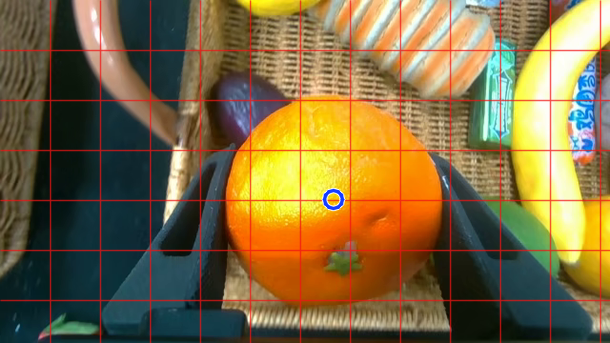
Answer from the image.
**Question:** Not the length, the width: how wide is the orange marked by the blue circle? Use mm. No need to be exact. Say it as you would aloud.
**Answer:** Sixty-seven millimetres

